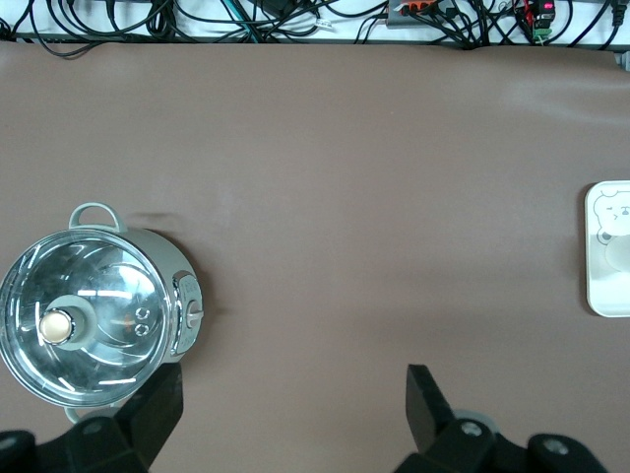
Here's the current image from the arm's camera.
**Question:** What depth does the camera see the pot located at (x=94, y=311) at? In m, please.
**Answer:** roughly 0.486 meters

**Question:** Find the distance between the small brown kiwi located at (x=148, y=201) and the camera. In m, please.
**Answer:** not in the image

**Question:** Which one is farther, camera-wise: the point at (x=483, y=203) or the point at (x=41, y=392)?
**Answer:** the point at (x=483, y=203)

